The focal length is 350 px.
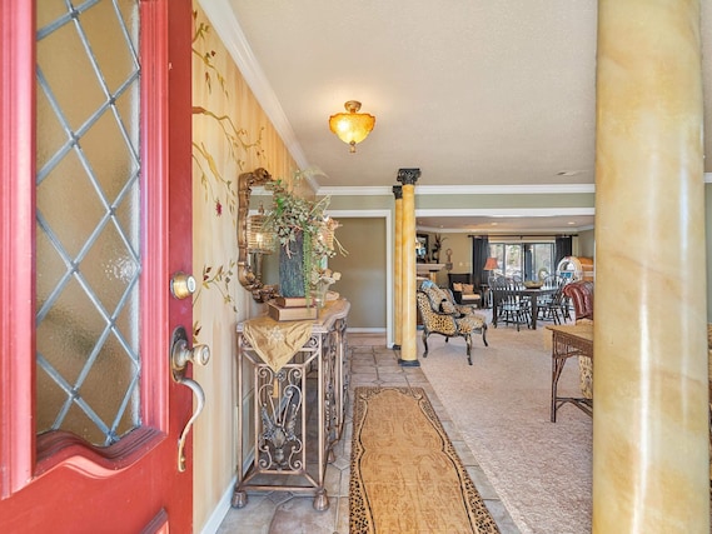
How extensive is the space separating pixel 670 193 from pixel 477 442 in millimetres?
2197

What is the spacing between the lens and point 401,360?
14.7ft

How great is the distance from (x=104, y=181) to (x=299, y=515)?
1.76 m

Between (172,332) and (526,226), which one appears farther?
(526,226)

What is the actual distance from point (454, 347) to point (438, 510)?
3.88 m

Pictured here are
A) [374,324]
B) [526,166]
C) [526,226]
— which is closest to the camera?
[526,166]

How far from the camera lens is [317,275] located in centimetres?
207

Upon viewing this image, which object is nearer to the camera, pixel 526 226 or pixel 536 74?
pixel 536 74

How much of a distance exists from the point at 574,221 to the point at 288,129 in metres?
8.18

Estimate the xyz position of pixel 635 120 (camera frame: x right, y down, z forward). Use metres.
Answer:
(0.62, -0.32, 0.78)

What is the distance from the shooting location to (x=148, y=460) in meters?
0.60

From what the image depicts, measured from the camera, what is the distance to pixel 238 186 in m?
1.91

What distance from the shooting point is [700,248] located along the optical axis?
761mm

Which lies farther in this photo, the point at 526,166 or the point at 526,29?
the point at 526,166

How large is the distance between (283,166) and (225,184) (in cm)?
143

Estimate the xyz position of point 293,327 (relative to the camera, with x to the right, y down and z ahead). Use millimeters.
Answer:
(-318, 306, 1766)

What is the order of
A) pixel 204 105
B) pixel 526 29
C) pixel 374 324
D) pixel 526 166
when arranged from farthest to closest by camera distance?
pixel 374 324
pixel 526 166
pixel 526 29
pixel 204 105

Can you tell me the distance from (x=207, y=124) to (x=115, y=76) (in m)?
0.97

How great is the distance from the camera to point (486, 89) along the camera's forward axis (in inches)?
95.5

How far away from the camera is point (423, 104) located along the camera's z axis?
8.67ft

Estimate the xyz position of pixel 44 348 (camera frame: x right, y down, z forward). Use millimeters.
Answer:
(-450, 118, 499)

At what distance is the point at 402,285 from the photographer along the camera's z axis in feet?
14.8

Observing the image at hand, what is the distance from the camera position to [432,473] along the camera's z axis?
2.06 m
